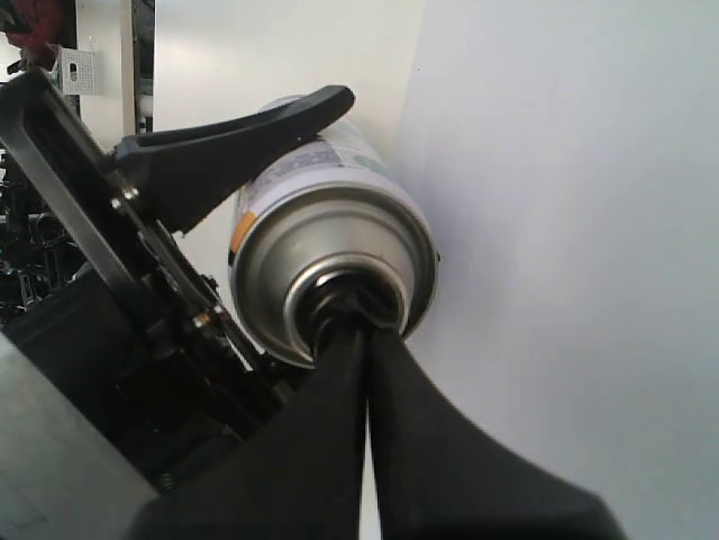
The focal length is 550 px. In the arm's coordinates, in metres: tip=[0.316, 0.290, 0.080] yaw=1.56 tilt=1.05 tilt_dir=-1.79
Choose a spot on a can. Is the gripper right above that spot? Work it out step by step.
Can: pixel (325, 241)
Going straight down, the gripper lands at: (638, 333)
Offset right in the picture ~ -0.039 m
Offset up in the picture ~ 0.029 m
Picture right, in the arm's axes = (cos(yaw), sin(yaw)) = (cos(1.56), sin(1.56)) = (0.011, 1.000)
Picture up, in the arm's axes = (-sin(yaw), cos(yaw)) = (-1.000, 0.011)
Move = offset right * picture right + offset up * picture up = -0.039 * (0.011, 1.000) + 0.029 * (-1.000, 0.011) = (-0.029, -0.039) m
New position = tip + move = (0.316, 0.290) + (-0.029, -0.039) = (0.287, 0.251) m
Length of the move = sqrt((-0.029)**2 + (-0.039)**2) = 0.049 m
Lined up (within 0.02 m)? 0.049 >= 0.02, so no
